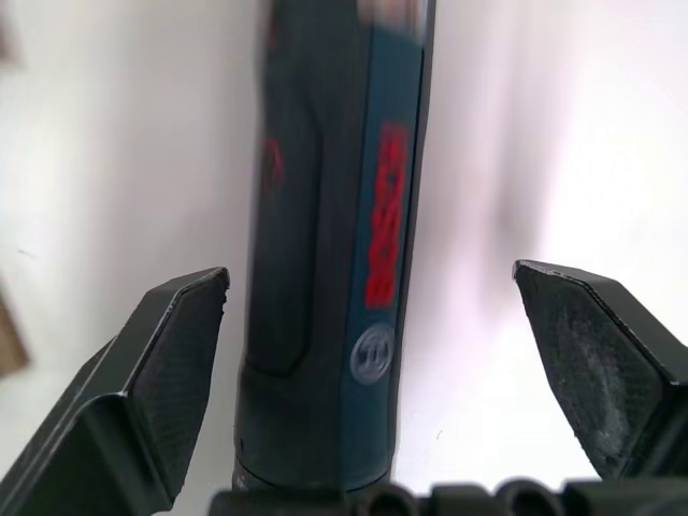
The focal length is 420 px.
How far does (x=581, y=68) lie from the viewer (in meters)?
0.12

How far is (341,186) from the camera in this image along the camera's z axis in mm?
82

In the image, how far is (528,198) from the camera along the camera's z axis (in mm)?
121

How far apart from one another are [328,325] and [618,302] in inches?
2.06

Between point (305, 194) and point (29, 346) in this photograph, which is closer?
point (305, 194)

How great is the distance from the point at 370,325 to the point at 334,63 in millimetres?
52

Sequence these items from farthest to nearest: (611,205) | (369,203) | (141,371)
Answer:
1. (611,205)
2. (369,203)
3. (141,371)

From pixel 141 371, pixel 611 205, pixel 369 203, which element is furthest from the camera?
pixel 611 205

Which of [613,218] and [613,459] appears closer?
[613,459]

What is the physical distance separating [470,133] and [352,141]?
54mm

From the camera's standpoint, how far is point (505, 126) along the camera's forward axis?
0.393ft

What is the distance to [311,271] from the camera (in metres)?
0.09

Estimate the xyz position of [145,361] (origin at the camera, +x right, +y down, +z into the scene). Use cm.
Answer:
(-3.0, 1.6, 6.3)

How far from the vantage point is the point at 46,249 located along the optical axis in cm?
12.7

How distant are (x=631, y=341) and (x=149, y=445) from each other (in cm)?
7.6

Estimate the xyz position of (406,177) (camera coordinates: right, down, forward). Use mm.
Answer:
(14, -16, 89)

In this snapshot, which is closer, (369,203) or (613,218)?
(369,203)

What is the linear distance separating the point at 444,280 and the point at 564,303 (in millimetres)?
42

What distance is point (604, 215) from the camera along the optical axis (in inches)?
4.73

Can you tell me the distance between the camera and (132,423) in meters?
0.06

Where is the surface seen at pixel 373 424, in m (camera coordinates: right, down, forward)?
(0.007, 0.037, 0.090)

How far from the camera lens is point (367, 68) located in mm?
80

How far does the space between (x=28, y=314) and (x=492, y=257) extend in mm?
141
